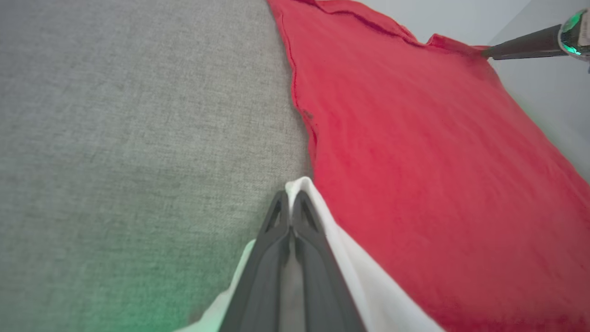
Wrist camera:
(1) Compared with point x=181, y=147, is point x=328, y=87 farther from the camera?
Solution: Yes
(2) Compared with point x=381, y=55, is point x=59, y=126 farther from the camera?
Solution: No
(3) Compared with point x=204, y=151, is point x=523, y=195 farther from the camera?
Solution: Yes
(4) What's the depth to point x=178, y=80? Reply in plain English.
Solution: About 12.5 centimetres.
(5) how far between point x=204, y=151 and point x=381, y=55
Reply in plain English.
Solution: Looks like 19.8 centimetres.
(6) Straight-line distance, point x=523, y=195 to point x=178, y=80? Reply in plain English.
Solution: Around 25.6 centimetres.
